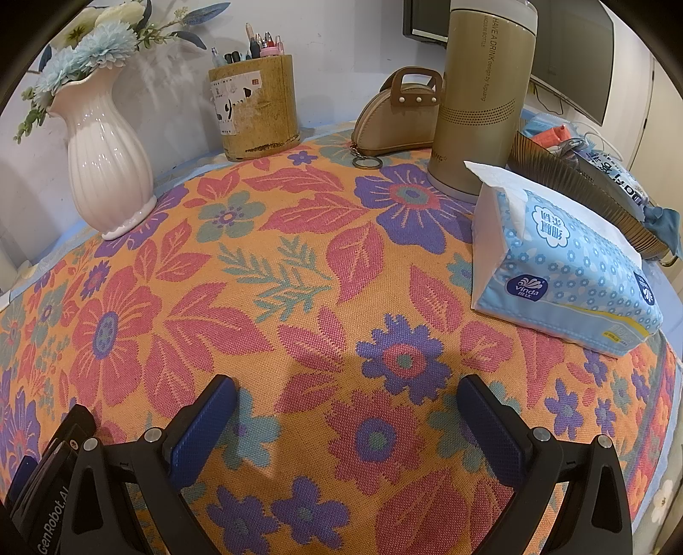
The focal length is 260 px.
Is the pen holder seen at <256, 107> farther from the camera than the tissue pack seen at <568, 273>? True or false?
True

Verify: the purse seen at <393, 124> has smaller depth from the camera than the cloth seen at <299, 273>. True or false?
False

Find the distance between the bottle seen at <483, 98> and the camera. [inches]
5.1 in

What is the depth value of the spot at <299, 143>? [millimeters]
276 mm

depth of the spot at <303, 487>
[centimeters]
8.7 cm

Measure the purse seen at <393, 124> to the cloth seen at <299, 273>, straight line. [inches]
7.6 in

